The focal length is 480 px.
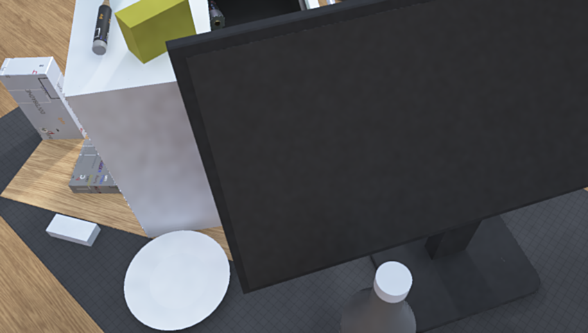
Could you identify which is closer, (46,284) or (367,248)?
(367,248)

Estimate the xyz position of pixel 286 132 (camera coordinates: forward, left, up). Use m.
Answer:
(0.366, 0.006, 0.025)

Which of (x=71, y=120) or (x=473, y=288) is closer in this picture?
(x=473, y=288)

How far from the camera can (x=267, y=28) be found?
28.6 cm

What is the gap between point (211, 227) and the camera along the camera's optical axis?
778 millimetres

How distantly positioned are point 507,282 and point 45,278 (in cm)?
136.9

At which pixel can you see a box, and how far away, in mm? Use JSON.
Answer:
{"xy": [41, 96], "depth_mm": 804}

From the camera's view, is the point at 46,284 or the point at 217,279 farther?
the point at 46,284

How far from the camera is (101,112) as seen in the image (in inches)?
21.15

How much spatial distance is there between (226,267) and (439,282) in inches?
12.35

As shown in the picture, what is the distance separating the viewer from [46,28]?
7.325 ft

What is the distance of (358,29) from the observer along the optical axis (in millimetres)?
307

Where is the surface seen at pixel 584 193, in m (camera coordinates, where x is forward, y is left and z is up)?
(0.795, -0.476, -0.045)

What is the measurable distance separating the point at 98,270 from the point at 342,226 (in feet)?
1.400

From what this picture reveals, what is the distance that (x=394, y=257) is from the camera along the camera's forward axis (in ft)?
2.394

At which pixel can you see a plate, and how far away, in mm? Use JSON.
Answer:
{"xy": [177, 280], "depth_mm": 724}

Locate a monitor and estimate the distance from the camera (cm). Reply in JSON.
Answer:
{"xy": [391, 139], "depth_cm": 41.7}

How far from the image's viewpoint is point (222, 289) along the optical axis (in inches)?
27.68

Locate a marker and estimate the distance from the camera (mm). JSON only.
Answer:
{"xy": [102, 28], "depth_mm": 552}

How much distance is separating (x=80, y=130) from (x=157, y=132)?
37.3cm

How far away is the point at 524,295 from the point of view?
27.17 inches
